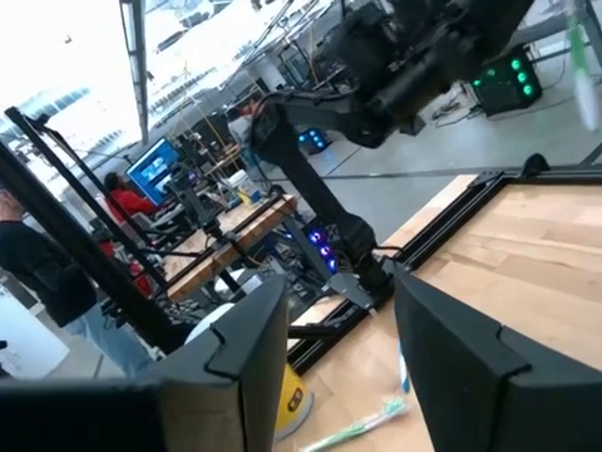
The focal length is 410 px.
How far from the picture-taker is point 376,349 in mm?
701

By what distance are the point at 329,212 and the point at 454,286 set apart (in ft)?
0.849

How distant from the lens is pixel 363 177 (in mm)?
4534

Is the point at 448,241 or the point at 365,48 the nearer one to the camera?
the point at 365,48

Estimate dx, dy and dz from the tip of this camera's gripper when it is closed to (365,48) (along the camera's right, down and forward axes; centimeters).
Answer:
(6.1, -22.0, 34.9)

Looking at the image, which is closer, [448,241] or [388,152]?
[448,241]

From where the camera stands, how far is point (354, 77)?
0.488 meters

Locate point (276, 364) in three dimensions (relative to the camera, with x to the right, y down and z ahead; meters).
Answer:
(-0.005, 0.030, 0.088)

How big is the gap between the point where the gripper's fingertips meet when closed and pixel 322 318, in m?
0.779

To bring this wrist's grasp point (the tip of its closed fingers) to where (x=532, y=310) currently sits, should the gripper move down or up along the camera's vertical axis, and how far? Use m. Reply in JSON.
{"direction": "down", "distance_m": 0.101}

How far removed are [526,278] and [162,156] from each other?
10.775 ft

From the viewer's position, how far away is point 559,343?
49.5 centimetres

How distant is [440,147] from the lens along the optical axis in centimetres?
387.1

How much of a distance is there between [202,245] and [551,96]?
301.5 cm

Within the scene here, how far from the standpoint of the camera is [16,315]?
199.99 inches

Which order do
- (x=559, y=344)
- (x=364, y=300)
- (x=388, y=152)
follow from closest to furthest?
1. (x=559, y=344)
2. (x=364, y=300)
3. (x=388, y=152)

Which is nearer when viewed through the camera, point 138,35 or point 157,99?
point 138,35

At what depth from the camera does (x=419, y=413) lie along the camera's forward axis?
54.0 centimetres

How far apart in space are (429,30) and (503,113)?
145.08 inches

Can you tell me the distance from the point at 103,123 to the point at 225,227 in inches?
128.40

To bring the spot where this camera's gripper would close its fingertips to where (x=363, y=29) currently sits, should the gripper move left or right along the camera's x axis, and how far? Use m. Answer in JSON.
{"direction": "right", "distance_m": 0.058}

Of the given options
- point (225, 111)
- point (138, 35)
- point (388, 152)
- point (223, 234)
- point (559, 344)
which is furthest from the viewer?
point (225, 111)

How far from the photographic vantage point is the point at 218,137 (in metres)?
5.310

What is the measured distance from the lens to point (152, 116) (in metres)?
4.986

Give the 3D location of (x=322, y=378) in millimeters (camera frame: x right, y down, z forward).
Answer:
(40, 272, 726)

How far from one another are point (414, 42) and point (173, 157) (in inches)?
129.71

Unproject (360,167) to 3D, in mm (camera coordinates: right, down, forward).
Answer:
(720, -703, 4873)
